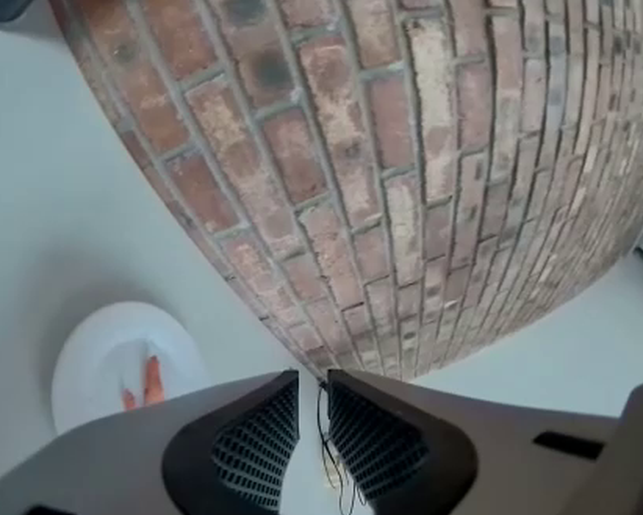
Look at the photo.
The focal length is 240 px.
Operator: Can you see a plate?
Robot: yes
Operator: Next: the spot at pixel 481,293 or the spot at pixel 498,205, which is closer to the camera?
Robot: spot at pixel 498,205
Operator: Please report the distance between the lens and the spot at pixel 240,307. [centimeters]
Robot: 35.6
